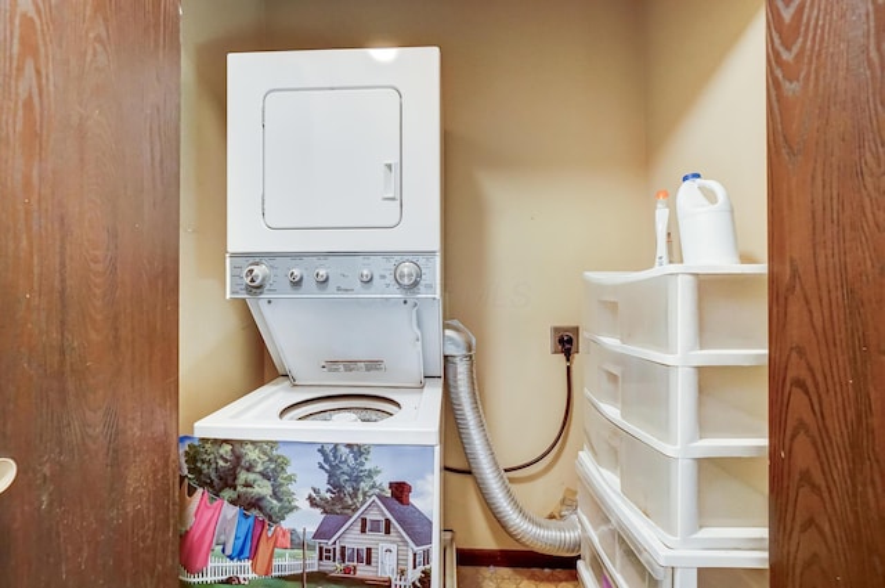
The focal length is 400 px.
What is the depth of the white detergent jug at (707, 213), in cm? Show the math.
Edges: (697, 172), (709, 265)
Real size ≈ 22.8 cm
Apparent size = √((709 - 697)² + (265 - 172)²) = 94 px
Depth = focal length × real size / apparent size = 400 × 22.8 / 94 = 97.0 cm
